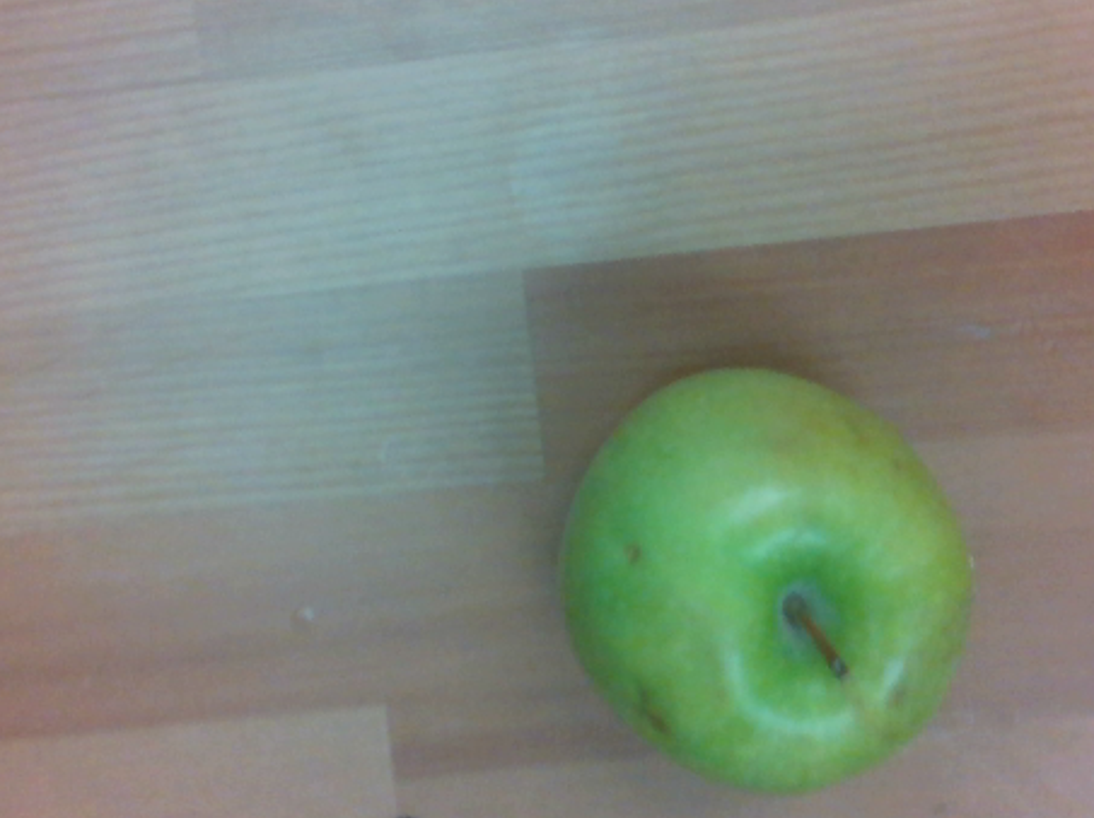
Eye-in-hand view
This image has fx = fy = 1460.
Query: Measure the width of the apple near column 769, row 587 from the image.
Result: approximately 3 in
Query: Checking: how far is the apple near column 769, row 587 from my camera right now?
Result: approximately 10 in
